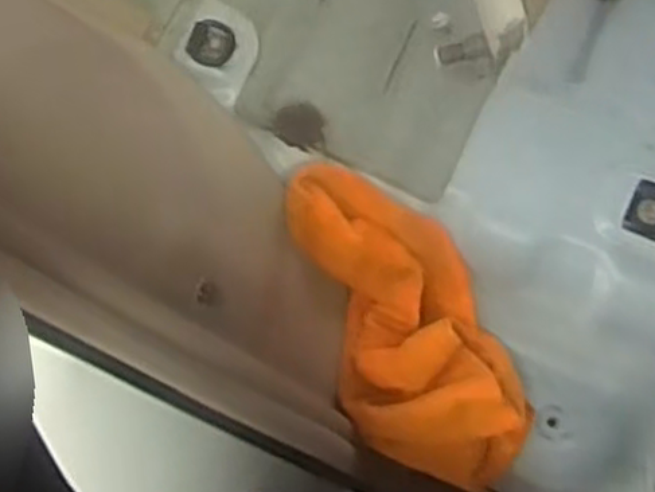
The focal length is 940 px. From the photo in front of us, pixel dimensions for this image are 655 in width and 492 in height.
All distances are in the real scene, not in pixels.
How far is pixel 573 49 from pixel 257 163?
1.021ft

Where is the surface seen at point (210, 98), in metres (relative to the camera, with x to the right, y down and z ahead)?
(-0.103, -0.129, 0.818)

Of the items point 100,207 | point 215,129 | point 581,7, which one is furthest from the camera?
point 581,7

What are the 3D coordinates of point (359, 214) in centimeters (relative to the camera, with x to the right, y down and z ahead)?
(2.8, -2.8, 82.3)

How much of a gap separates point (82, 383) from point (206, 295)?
0.470ft

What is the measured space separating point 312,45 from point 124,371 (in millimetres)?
380

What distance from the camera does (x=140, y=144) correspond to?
71.9 centimetres

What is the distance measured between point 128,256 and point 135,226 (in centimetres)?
2.5

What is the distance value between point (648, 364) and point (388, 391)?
245 millimetres

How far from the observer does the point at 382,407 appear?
0.80 meters

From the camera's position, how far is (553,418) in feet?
2.81

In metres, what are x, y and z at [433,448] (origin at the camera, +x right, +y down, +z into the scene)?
(0.088, 0.168, 0.794)

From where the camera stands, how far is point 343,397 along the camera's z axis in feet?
2.66

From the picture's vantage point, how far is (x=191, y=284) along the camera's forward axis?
2.341 feet

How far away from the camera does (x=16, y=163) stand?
2.038 feet

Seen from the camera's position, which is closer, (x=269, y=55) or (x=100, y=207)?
(x=100, y=207)

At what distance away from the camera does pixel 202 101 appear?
0.80m

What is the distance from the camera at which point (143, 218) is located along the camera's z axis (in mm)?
696

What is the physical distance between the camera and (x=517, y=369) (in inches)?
33.34

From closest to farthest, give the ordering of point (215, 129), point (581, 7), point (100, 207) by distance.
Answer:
point (100, 207) < point (215, 129) < point (581, 7)

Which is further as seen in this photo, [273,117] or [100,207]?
[273,117]

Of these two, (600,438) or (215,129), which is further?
(600,438)

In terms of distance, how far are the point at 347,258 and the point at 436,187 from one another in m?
0.10
